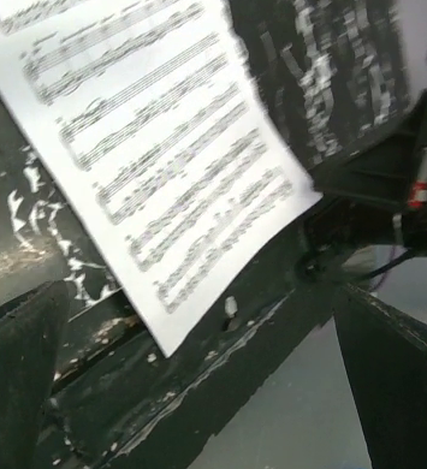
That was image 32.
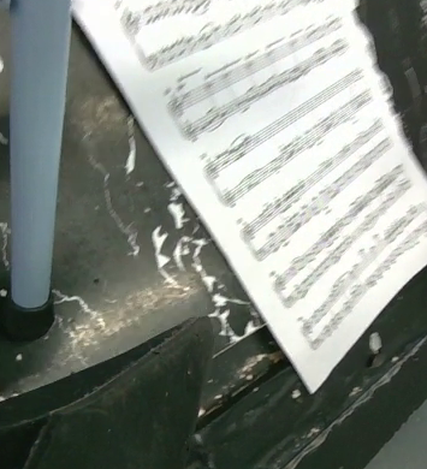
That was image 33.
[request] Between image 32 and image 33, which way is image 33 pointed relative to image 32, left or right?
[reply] Left.
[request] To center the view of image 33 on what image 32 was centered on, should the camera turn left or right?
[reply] Right.
